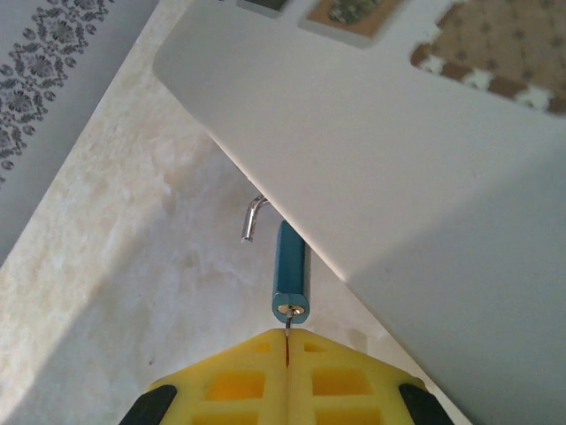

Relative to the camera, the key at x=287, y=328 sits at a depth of 90 millimetres.
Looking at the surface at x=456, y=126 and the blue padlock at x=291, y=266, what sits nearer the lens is the surface at x=456, y=126.
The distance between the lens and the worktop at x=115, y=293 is 280 millimetres.
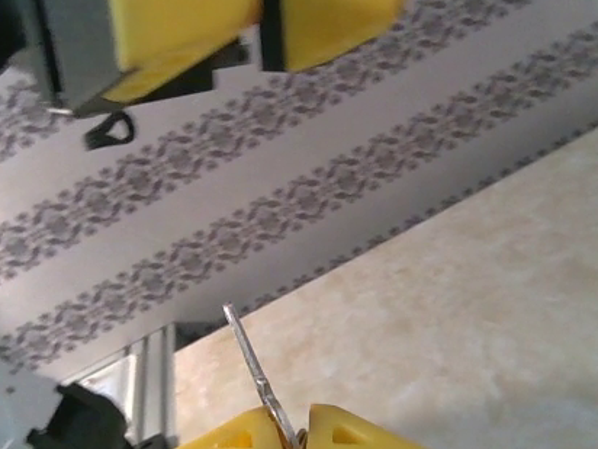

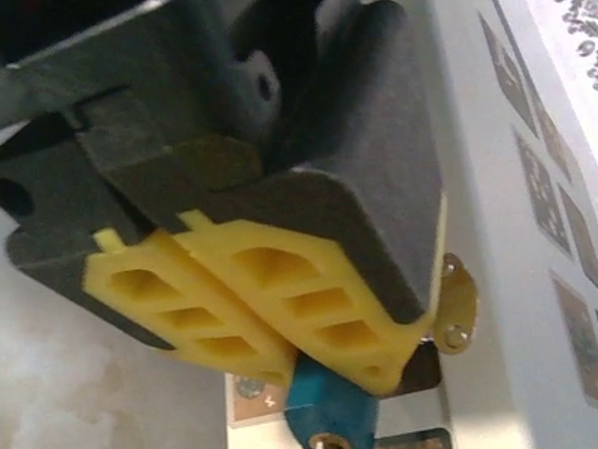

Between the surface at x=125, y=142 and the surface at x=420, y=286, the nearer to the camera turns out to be the surface at x=125, y=142.
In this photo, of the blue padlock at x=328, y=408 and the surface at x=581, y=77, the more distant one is the surface at x=581, y=77.
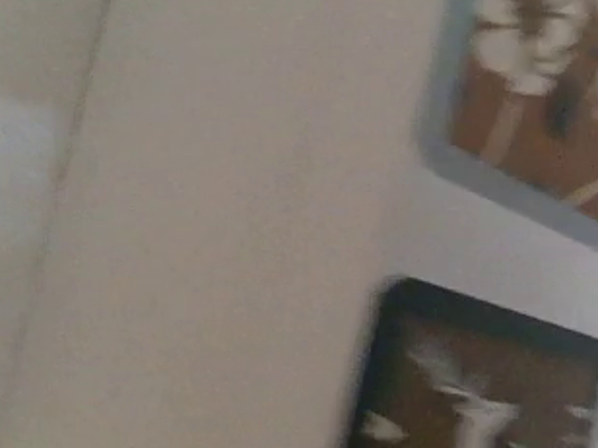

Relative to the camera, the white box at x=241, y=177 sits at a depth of 85 millimetres.
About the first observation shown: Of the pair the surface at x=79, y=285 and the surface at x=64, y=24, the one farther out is the surface at x=64, y=24.
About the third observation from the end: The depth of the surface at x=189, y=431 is 594 millimetres.
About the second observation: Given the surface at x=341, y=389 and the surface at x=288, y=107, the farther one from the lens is the surface at x=288, y=107.
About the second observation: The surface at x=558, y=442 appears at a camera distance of 414 millimetres.
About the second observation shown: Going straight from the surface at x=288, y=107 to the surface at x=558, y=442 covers 477 millimetres.
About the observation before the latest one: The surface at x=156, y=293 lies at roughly 92 millimetres from the camera.
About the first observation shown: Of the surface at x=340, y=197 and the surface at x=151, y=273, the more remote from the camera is the surface at x=151, y=273.
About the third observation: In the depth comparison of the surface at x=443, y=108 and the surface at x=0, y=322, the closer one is the surface at x=443, y=108.
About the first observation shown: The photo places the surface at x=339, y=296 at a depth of 165 millimetres.
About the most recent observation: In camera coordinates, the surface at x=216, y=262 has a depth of 84 millimetres.
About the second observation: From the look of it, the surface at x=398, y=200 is 803 millimetres from the camera.
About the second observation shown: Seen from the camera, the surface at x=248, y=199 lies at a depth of 756 millimetres.
